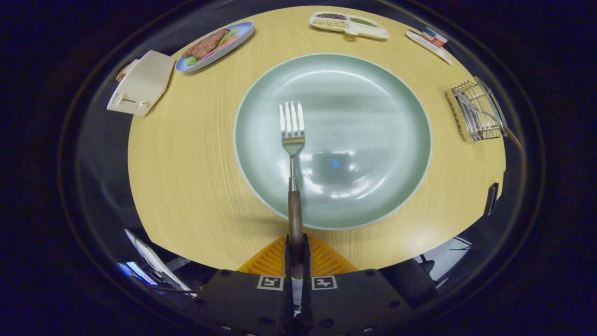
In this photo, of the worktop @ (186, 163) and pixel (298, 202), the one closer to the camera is pixel (298, 202).
